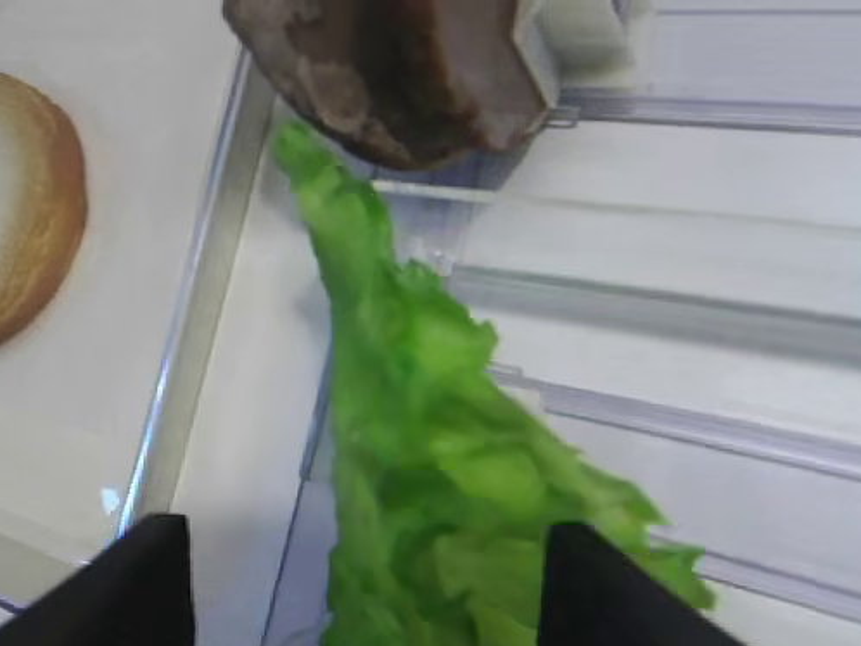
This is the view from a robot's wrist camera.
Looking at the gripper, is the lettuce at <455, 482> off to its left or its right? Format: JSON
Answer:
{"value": "right"}
